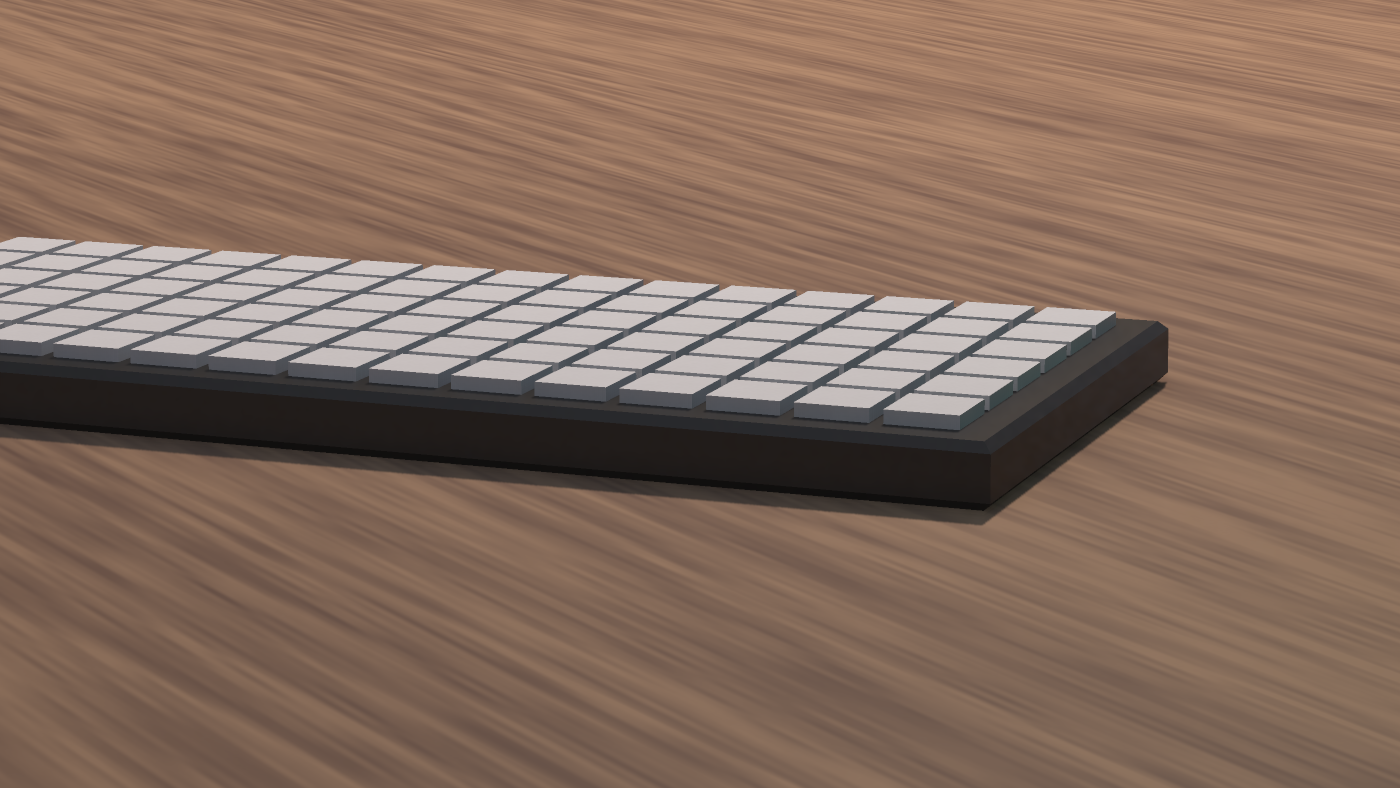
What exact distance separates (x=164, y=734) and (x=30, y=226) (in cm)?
48.2

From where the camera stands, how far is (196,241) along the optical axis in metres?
1.08

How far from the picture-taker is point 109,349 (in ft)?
2.82

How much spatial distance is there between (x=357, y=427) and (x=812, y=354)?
98 millimetres

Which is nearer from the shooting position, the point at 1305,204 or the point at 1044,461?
the point at 1044,461

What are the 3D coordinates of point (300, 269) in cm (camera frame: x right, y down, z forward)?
(-9.5, -2.9, 94.6)

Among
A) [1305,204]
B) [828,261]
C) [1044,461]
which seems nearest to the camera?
[1044,461]

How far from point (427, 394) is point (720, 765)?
21.6cm

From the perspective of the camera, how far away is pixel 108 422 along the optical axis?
0.85 meters

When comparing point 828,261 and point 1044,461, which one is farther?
point 828,261

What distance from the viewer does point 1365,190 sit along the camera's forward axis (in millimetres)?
1146

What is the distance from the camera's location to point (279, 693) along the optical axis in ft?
2.18

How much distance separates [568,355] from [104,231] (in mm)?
285

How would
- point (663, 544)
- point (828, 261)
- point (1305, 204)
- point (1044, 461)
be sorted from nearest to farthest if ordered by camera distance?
point (663, 544) < point (1044, 461) < point (828, 261) < point (1305, 204)

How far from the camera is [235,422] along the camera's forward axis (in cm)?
84.0

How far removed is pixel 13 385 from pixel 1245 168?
45.5 centimetres

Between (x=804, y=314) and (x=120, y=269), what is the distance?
172 mm

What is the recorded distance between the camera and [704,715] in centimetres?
65.1

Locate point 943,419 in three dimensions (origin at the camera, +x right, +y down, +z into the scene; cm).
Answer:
(4.8, 0.5, 79.0)

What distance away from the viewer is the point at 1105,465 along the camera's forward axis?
2.688 ft

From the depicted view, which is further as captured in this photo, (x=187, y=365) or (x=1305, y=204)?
(x=1305, y=204)

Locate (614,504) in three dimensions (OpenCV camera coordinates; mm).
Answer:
(-17, 22, 790)

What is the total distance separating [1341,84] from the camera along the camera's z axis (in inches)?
53.41
